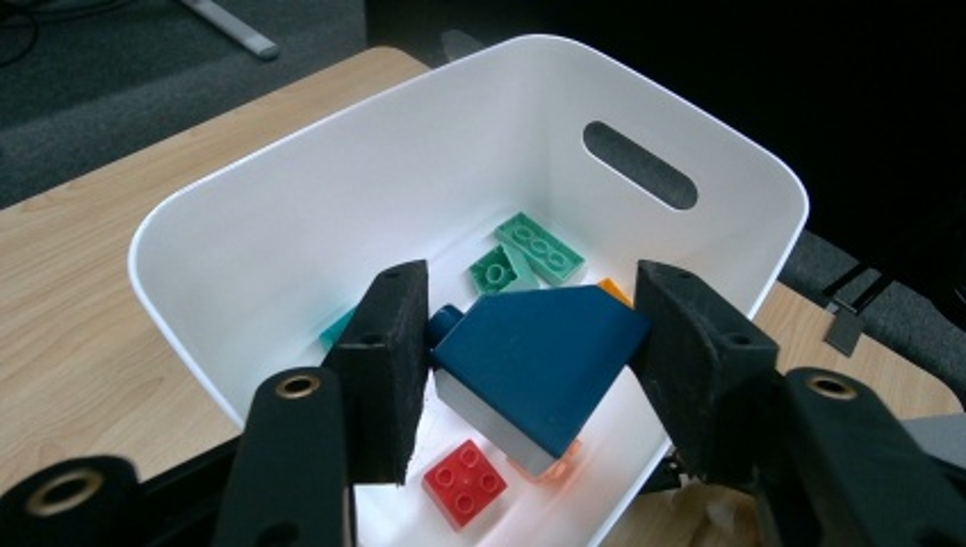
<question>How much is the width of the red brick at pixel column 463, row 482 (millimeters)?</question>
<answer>around 33 millimeters</answer>
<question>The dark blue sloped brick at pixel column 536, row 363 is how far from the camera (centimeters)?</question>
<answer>around 9 centimeters</answer>
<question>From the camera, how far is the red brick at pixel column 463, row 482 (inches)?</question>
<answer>around 10 inches</answer>
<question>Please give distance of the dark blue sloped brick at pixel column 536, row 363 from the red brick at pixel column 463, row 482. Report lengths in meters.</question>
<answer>around 0.19 meters</answer>
